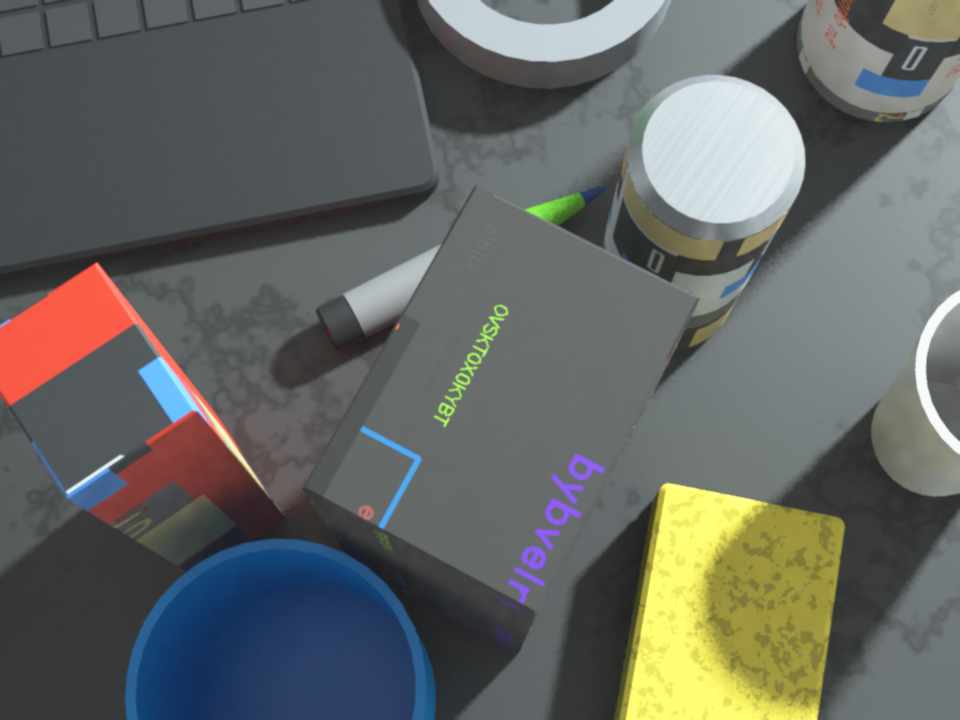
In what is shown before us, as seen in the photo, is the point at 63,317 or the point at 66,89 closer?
the point at 63,317

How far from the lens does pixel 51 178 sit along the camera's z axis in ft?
1.87

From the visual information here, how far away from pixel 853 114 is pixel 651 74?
8.0 cm

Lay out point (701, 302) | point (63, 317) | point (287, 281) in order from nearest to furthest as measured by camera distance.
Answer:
point (63, 317) → point (701, 302) → point (287, 281)

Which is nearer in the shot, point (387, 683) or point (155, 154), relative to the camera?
point (387, 683)

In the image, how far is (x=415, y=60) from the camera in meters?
0.58

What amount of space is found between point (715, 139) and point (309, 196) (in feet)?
0.60

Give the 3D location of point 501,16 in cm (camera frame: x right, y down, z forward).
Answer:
(0.8, -13.2, 57.4)

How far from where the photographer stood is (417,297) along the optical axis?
0.40m

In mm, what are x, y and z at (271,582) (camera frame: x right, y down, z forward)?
(-72, 76, 514)

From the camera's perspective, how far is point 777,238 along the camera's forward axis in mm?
577

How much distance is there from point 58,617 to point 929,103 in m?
0.38

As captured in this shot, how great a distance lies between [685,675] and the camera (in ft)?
1.66

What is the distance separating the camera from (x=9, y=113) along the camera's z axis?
1.891 feet

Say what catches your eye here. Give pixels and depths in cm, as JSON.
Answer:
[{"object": "can", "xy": [705, 190], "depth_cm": 43.9}]

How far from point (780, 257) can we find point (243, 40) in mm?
225

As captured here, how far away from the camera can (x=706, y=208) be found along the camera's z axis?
43.8 cm

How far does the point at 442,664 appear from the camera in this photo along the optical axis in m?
0.54
